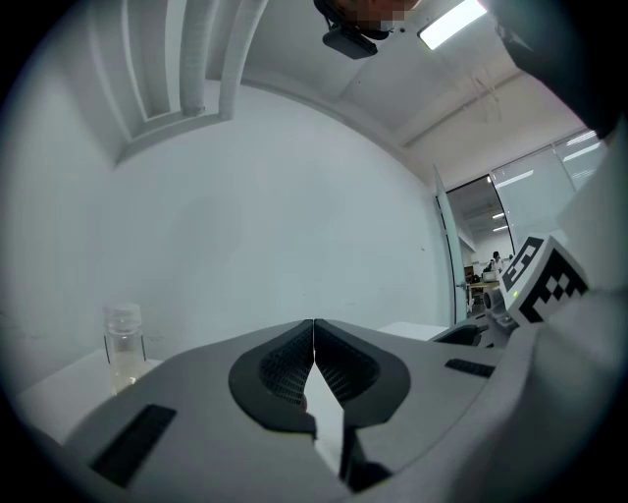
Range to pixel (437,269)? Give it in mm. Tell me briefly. That's 1402 millimeters.
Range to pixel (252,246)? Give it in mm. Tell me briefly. That's 578 millimeters.
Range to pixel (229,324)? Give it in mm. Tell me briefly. That's 480 millimeters.
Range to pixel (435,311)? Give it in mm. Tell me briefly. That's 1250 millimeters.
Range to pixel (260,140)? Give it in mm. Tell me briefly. That's 672 millimeters.
